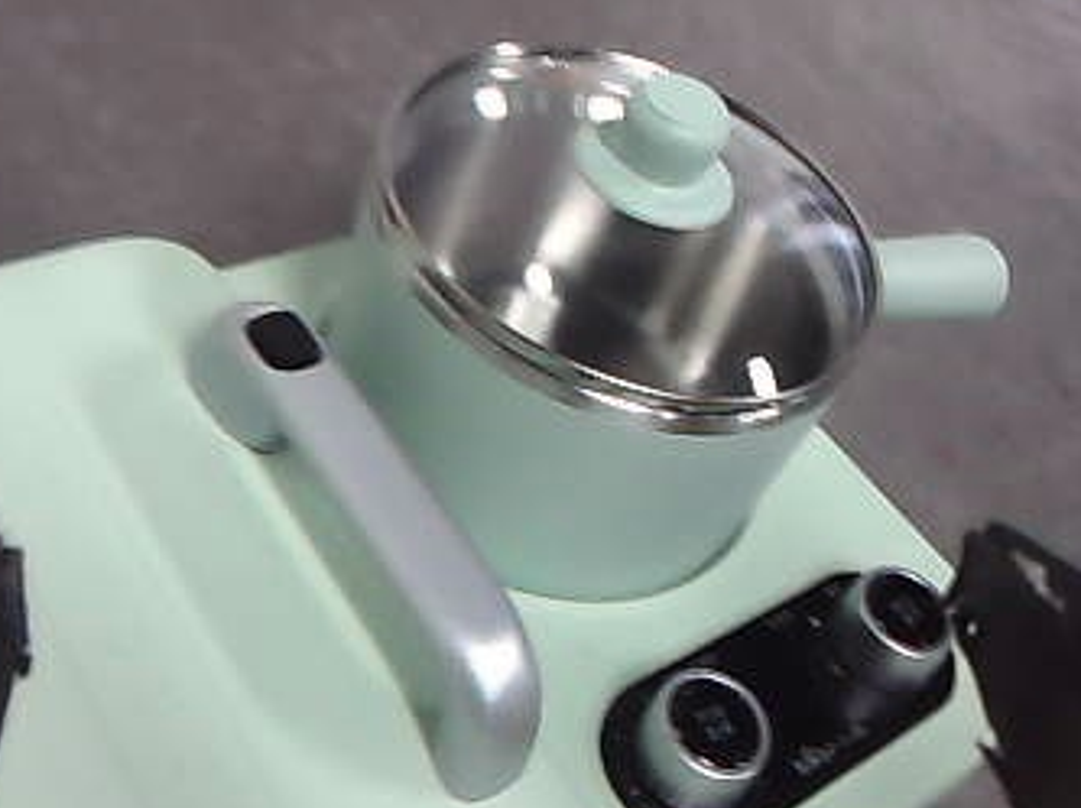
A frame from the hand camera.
Q: Guess how far the knob at (706, 741) is from the lens.
A: Roughly 39 cm.
Q: What's the span of the lid at (611, 225) along its longest direction?
A: Roughly 15 cm.
Q: Quick check: width of the knob at (706, 741)?
A: Roughly 3 cm.
Q: how far is the knob at (706, 741) from the lid at (611, 225) in real life
A: Roughly 14 cm.
